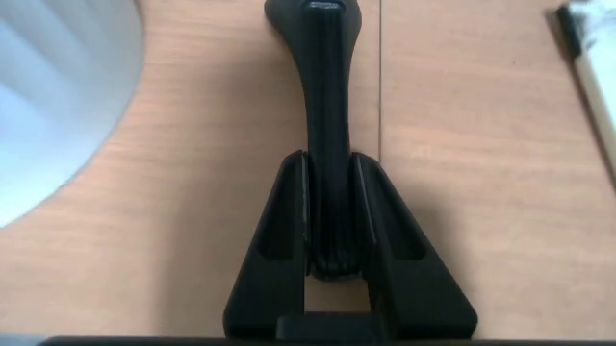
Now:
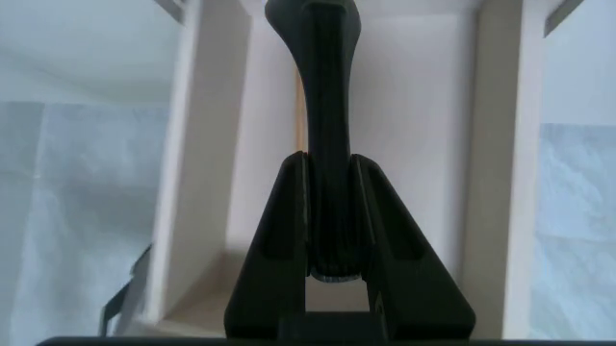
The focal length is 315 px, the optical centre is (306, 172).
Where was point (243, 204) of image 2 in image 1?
out of view
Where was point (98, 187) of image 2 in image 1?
out of view
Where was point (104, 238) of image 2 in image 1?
out of view
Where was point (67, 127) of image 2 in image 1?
out of view
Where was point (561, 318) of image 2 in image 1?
out of view
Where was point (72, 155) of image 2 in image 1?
out of view
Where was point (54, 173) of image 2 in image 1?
out of view
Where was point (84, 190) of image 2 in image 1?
out of view
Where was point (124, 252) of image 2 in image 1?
out of view
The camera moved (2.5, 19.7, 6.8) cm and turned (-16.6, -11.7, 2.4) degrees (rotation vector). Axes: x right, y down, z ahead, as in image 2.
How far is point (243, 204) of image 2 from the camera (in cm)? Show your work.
Match in image 1: out of view, so can't triangulate
Depth ≈ 43.8 cm
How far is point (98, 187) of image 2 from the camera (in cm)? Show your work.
Match in image 1: out of view, so can't triangulate
Depth ≈ 88.5 cm
